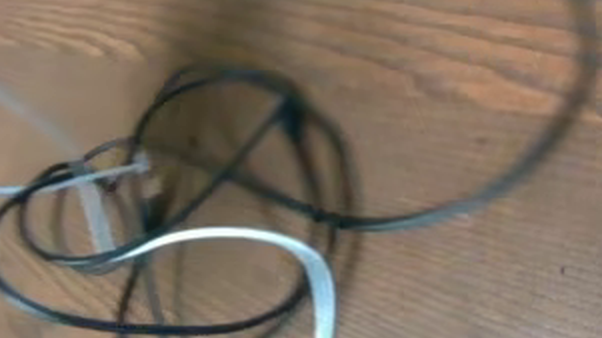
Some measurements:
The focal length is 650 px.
Depth reading at the surface at [137, 133]? I need it in mm.
472
Depth reading at the surface at [115, 119]? I need it in mm.
496
Depth reading at the surface at [439, 127]? I need it in mm.
314
Depth reading at the surface at [297, 23]? I need it in mm.
400
Depth reading at the surface at [91, 203]? I need it in mm.
482
Depth reading at the surface at [247, 297]? I need it in mm.
361
